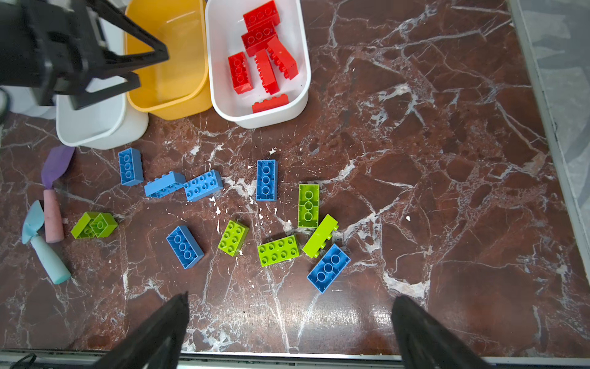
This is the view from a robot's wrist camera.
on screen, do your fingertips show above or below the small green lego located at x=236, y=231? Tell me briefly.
In the image, the fingertips are below the small green lego located at x=236, y=231.
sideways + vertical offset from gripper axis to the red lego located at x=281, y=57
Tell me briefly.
The gripper should go 0.005 m left and 0.112 m up.
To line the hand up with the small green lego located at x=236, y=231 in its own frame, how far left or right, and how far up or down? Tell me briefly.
Move 0.081 m left and 0.131 m down.
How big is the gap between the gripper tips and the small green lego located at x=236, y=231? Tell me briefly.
0.265 m.
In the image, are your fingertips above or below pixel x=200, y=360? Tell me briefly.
In the image, the fingertips are above pixel x=200, y=360.
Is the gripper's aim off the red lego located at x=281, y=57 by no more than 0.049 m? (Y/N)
N
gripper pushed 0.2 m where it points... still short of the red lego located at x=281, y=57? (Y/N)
Y
